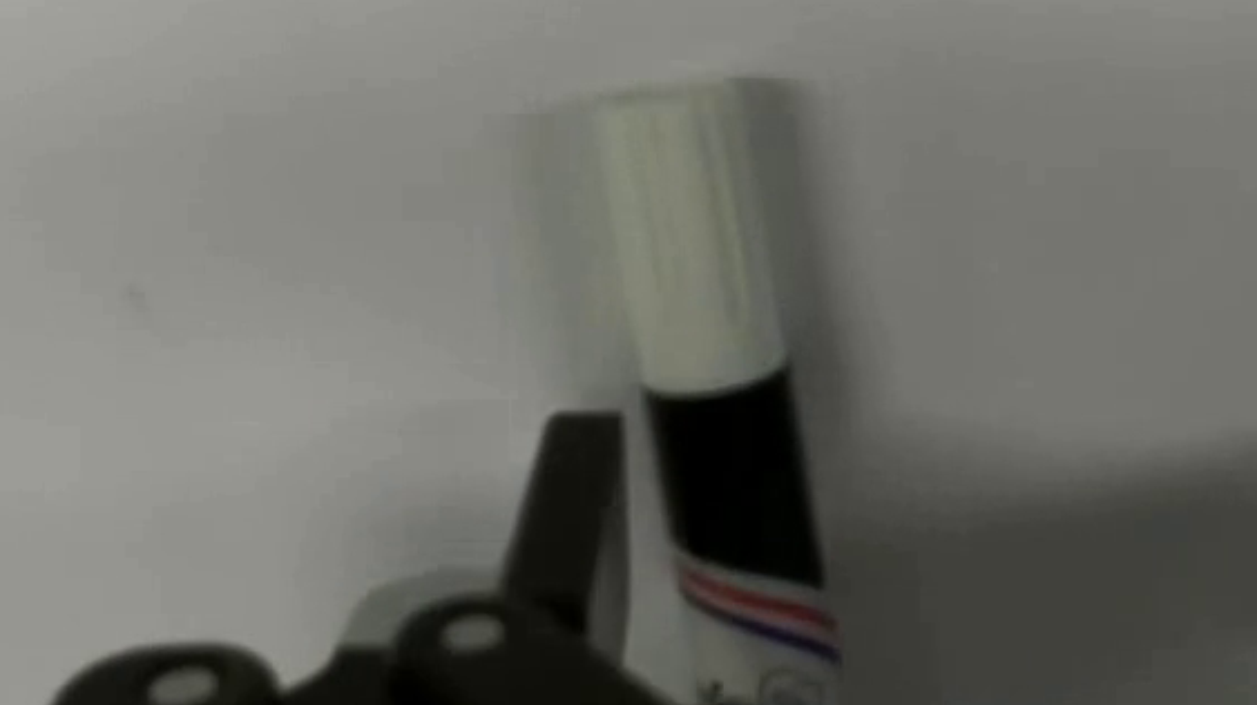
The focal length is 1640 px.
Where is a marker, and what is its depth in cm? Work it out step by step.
Position in the image: (695, 293)
Opposite edges: (653, 439), (796, 414)
Apparent size = √((796 − 653)² + (439 − 414)²) = 145 px
True size ≈ 1.5 cm
Distance from the camera = focal length × true size / apparent size = 1640 × 1.5 / 145 = 17.0 cm
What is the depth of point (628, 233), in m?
0.165
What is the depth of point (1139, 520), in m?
0.180
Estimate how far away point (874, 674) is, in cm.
18.7
